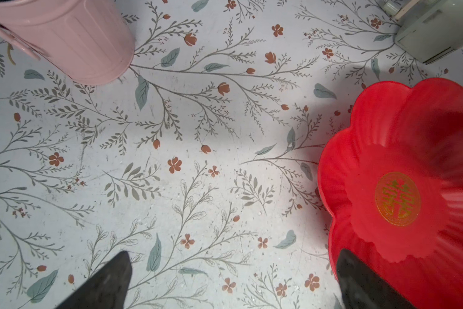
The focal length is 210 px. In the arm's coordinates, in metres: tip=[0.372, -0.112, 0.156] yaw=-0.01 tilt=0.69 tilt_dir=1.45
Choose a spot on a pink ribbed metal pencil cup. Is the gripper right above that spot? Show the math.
Pink ribbed metal pencil cup: at (65, 24)
Going straight down, the gripper lands at: (218, 220)
Error right in the picture ≈ -0.126 m
Error up in the picture ≈ 0.151 m
Picture right, in the arm's axes = (cos(yaw), sin(yaw)) = (cos(-0.01), sin(-0.01)) = (1.000, -0.010)
Picture up, in the arm's axes = (-sin(yaw), cos(yaw)) = (0.010, 1.000)
Move = error right × picture right + error up × picture up = -0.126 × (1.000, -0.010) + 0.151 × (0.010, 1.000) = (-0.124, 0.152) m
New position = tip + move = (0.372, -0.112) + (-0.124, 0.152) = (0.248, 0.040) m
Length of the move = √((-0.124)² + 0.152²) = 0.196 m
Lined up (within 0.02 m)? 0.196 ≥ 0.02, so no
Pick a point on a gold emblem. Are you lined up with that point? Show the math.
Gold emblem: at (397, 197)
Going straight down, the gripper lands at: (218, 220)
Error right in the picture ≈ 0.218 m
Error up in the picture ≈ 0.022 m
Picture right, in the arm's axes = (cos(yaw), sin(yaw)) = (cos(-0.01), sin(-0.01)) = (1.000, -0.010)
Picture up, in the arm's axes = (-sin(yaw), cos(yaw)) = (0.010, 1.000)
Move = error right × picture right + error up × picture up = 0.218 × (1.000, -0.010) + 0.022 × (0.010, 1.000) = (0.218, 0.020) m
New position = tip + move = (0.372, -0.112) + (0.218, 0.020) = (0.590, -0.092) m
Length of the move = √(0.218² + 0.020²) = 0.219 m
Lined up (within 0.02 m)? 0.219 ≥ 0.02, so no
